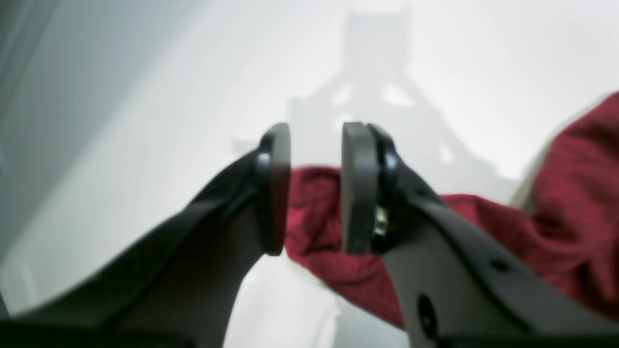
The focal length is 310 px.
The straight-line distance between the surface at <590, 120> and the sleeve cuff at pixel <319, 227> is 6.1 in.
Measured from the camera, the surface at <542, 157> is 5.7 in away.
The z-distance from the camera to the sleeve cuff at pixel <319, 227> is 8.3 in.
